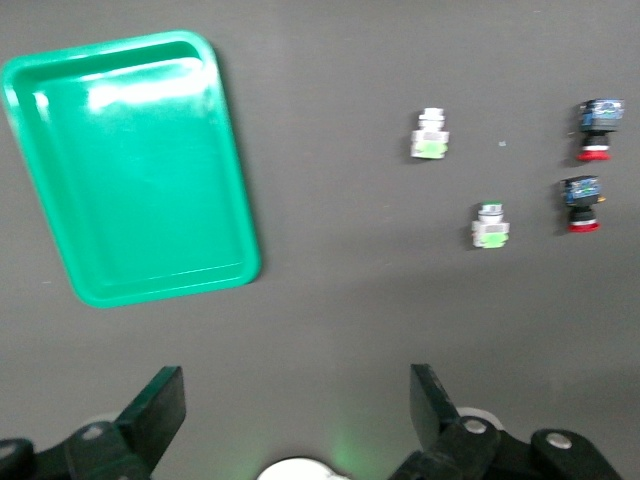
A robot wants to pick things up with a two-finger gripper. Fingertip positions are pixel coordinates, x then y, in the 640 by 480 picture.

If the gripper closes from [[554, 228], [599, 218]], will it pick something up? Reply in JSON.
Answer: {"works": true}

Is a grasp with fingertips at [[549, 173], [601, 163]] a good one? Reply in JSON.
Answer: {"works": false, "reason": "slips"}

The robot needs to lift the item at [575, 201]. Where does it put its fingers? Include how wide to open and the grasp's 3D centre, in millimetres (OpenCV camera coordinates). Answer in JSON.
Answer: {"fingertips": [[548, 206], [606, 197]], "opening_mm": 84, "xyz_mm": [361, -60, 547]}

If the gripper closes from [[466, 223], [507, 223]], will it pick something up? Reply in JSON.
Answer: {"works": true}

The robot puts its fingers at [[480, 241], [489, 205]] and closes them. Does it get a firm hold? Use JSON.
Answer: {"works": false, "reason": "too_narrow"}

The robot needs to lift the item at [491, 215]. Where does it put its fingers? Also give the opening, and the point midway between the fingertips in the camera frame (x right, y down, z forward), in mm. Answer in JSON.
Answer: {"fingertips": [[482, 253], [490, 192]], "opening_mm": 89, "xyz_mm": [234, -30, 552]}

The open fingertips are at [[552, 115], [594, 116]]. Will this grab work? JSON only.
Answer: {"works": false, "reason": "finger_hits_object"}

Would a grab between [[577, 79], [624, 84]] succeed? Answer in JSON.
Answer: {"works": false, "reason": "misses"}

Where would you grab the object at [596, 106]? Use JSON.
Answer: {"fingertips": [[587, 165], [609, 97]]}

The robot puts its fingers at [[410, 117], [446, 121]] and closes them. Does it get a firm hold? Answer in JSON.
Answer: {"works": true}

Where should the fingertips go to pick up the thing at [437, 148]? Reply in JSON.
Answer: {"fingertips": [[405, 132], [448, 135]]}

